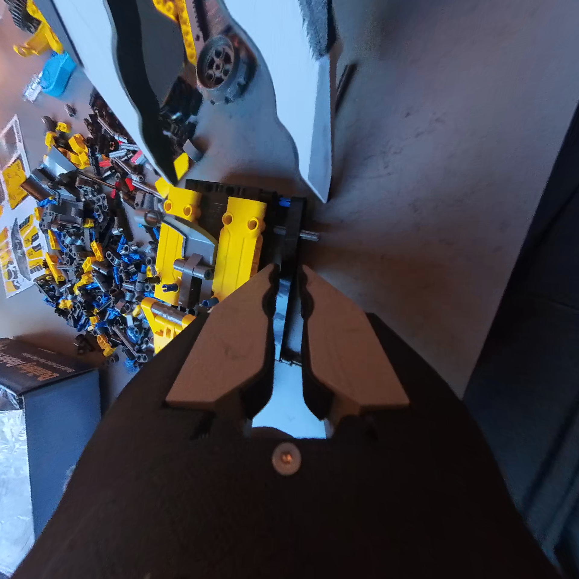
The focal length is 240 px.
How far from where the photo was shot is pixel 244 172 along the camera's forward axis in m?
0.165

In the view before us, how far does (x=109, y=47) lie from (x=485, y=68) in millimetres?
162

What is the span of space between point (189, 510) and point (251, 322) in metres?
0.054

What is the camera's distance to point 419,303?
0.129 meters

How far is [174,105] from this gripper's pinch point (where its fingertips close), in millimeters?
139

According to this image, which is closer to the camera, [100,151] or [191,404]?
[191,404]

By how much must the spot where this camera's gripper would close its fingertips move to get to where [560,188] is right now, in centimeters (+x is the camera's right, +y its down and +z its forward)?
(19.9, -5.9, 2.6)

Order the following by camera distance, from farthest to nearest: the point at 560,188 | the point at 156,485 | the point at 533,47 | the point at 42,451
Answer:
the point at 42,451, the point at 560,188, the point at 533,47, the point at 156,485

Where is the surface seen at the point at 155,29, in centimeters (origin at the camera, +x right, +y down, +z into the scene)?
(-6.6, -12.7, 11.9)

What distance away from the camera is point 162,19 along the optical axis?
121mm

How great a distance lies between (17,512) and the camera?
26.6 centimetres

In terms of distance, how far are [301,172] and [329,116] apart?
0.086 ft

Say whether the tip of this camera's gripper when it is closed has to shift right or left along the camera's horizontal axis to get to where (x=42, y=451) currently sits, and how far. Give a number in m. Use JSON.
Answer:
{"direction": "left", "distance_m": 0.207}

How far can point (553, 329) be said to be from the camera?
17.8 cm

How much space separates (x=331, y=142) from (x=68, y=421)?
0.306 metres

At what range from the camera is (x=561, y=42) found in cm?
9.9

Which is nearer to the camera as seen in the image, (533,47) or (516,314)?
(533,47)

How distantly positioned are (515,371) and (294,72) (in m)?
0.246

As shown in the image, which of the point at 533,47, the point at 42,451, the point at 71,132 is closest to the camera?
the point at 533,47

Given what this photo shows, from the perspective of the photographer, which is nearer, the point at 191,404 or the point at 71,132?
the point at 191,404

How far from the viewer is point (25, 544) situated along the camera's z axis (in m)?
0.249

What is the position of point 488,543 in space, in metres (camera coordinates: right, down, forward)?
(0.033, 0.042, 0.040)

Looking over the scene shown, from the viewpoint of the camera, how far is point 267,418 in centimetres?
17.5

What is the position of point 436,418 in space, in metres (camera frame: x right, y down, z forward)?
(0.037, 0.032, 0.061)

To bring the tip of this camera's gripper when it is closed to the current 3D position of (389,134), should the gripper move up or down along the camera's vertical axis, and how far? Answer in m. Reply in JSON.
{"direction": "up", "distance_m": 0.067}

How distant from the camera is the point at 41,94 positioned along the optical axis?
0.256m
